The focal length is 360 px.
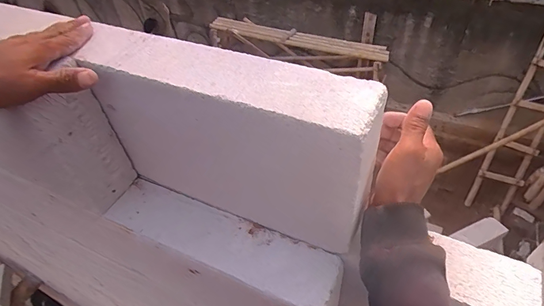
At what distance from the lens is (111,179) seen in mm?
500

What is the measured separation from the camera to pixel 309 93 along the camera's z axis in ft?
1.035

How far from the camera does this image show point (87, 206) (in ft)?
1.657

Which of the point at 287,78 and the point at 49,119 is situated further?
the point at 49,119

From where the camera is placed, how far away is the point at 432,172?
363 mm

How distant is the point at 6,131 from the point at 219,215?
0.264 m

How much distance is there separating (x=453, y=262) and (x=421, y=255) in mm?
113

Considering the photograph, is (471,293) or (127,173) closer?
(471,293)

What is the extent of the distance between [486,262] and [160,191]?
42.1 centimetres

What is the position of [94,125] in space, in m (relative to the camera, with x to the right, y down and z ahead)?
(-0.217, -0.033, 0.438)

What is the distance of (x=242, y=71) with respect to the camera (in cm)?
35.0

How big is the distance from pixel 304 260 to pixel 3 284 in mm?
1721

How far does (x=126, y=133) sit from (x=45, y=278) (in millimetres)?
1594

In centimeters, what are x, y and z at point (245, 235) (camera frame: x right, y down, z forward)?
(-3.3, 10.3, 45.0)

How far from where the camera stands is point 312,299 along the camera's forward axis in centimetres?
38.6

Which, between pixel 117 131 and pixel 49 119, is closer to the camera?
pixel 49 119

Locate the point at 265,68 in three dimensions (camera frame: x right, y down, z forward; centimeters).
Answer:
(-0.6, -8.3, 35.0)

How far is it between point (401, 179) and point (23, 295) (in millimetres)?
2056

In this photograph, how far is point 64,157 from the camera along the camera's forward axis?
44.9cm

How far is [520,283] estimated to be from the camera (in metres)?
0.381

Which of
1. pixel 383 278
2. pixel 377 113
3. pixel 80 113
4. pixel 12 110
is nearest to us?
pixel 377 113

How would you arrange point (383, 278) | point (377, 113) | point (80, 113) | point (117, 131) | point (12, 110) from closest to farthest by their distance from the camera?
point (377, 113), point (383, 278), point (12, 110), point (80, 113), point (117, 131)

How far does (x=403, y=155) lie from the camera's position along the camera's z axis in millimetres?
348
